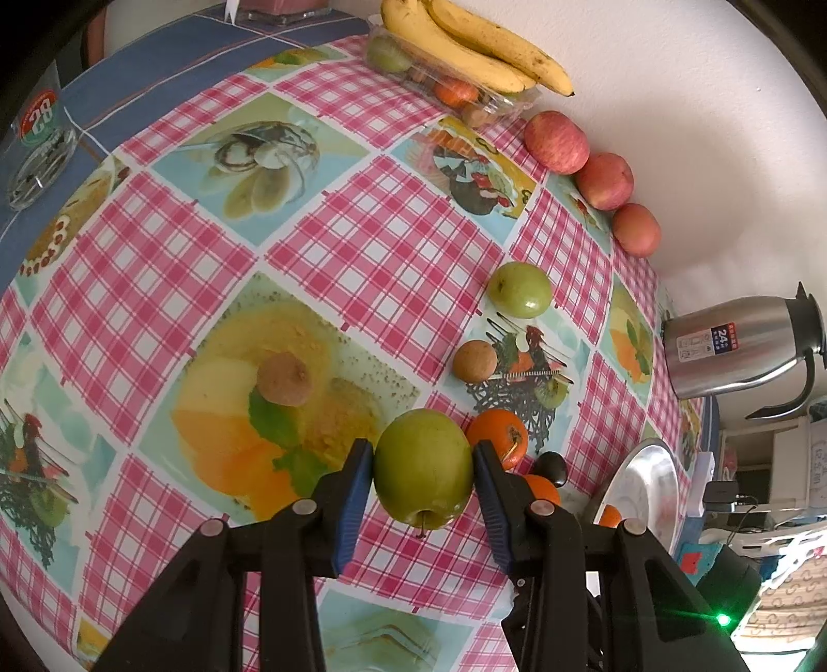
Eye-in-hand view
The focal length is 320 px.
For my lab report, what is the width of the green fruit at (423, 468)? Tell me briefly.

3.4 cm wide.

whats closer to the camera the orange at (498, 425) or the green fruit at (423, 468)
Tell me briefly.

The green fruit is closer.

